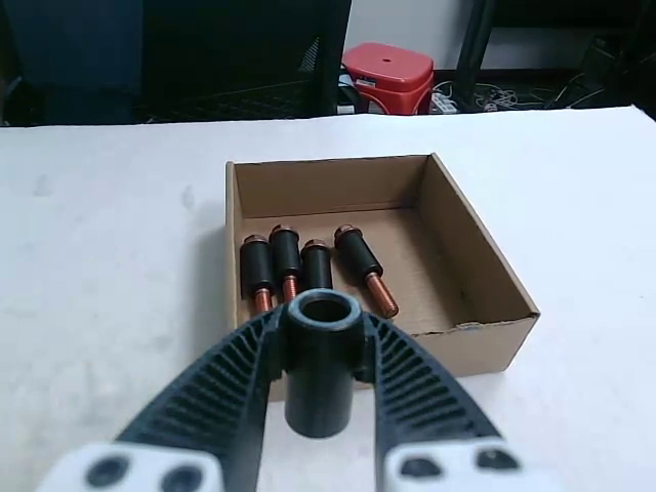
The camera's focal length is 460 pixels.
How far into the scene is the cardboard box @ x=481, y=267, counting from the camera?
27.5 centimeters.
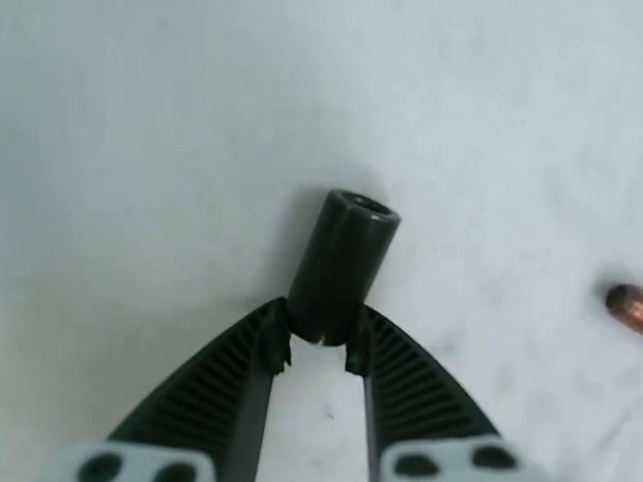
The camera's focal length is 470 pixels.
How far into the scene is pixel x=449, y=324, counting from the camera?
13.5 centimeters.
